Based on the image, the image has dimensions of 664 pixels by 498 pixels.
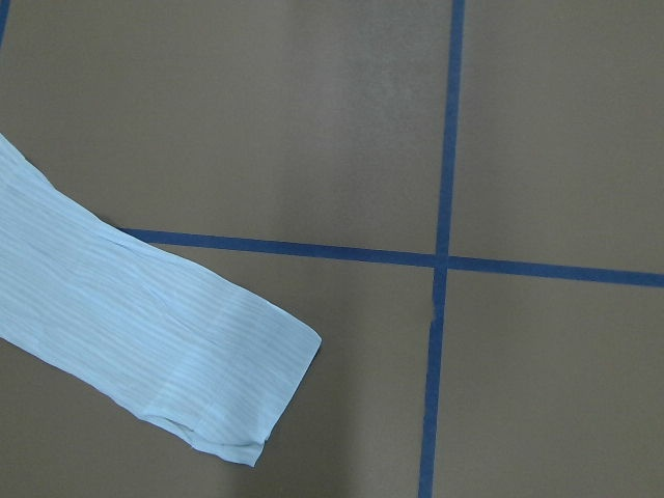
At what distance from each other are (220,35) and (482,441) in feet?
1.26

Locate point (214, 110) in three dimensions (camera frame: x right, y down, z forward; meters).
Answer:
(-0.099, -0.114, 0.397)

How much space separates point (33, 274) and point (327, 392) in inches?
10.07

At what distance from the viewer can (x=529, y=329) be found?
1.168 ft

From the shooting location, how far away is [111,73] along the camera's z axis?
408 millimetres

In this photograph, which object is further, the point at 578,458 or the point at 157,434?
the point at 157,434

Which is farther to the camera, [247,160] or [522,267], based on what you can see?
[247,160]

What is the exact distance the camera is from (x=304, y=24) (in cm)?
40.2

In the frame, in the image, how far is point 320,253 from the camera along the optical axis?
1.231ft

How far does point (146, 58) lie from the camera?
16.05 inches

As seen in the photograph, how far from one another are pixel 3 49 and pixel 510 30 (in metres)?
0.43

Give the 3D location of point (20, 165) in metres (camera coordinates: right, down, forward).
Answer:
(-0.263, -0.069, 0.402)

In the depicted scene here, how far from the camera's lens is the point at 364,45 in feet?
1.30

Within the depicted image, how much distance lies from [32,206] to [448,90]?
0.35m

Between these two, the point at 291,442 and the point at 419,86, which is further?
the point at 419,86

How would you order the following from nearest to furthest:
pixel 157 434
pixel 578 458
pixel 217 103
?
pixel 578 458, pixel 157 434, pixel 217 103

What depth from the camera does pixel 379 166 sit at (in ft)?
1.25

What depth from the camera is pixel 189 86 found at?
1.318ft

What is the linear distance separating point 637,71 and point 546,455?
0.30 metres

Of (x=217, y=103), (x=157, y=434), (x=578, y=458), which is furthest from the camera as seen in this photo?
(x=217, y=103)

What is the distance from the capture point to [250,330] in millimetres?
370

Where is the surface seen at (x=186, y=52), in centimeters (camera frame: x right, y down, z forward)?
(-12.4, -16.5, 40.6)

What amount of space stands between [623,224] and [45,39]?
19.72 inches
